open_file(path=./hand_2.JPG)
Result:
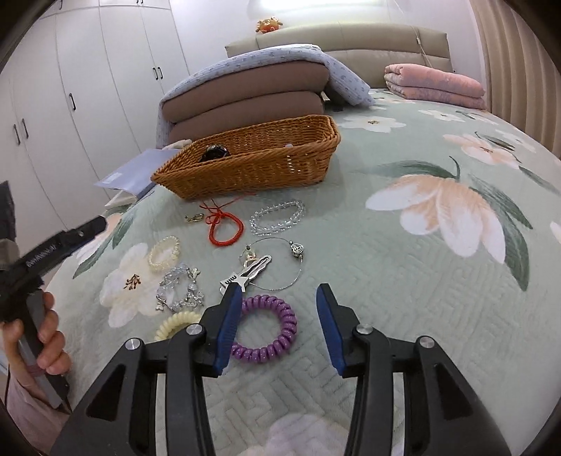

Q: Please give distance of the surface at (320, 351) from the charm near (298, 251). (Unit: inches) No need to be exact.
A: 4
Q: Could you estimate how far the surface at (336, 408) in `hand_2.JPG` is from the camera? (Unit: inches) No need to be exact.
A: 4
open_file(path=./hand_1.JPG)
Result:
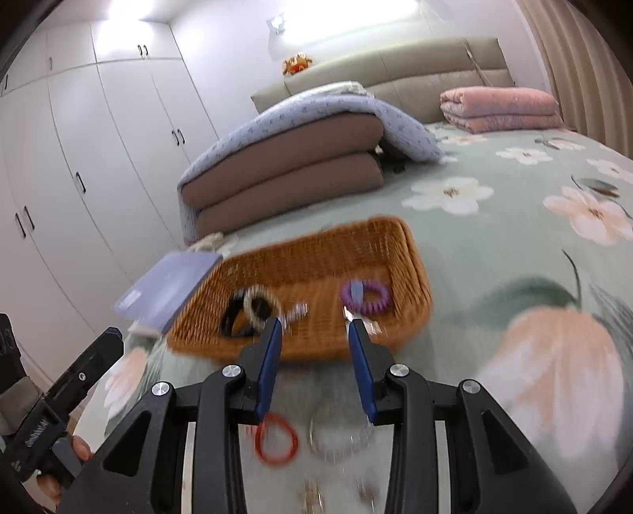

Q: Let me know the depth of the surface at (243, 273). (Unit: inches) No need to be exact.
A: 15
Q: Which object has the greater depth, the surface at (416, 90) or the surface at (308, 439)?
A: surface at (416, 90)
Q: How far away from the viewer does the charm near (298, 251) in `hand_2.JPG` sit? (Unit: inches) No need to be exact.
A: 7
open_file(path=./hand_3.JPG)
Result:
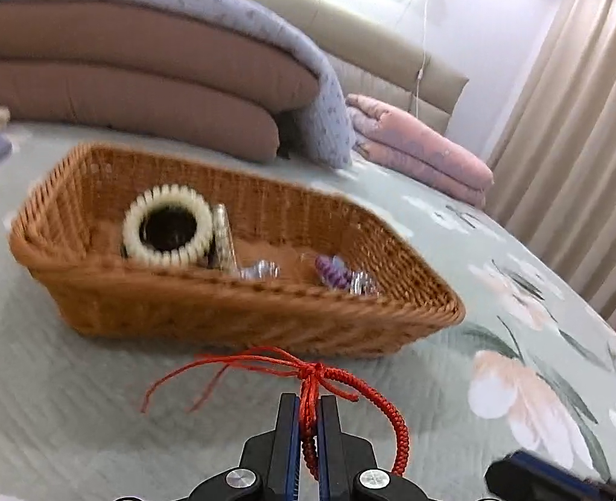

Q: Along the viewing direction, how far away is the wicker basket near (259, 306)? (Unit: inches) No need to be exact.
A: 7
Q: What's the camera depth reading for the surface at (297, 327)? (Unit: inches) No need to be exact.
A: 8
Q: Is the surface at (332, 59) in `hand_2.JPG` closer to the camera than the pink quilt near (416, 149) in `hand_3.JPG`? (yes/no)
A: yes
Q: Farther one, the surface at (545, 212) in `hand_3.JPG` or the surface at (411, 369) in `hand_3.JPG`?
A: surface at (545, 212) in `hand_3.JPG`
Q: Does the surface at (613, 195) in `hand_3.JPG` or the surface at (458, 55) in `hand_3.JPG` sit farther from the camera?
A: surface at (458, 55) in `hand_3.JPG`
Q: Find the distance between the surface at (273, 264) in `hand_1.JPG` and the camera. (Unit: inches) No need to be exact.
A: 14
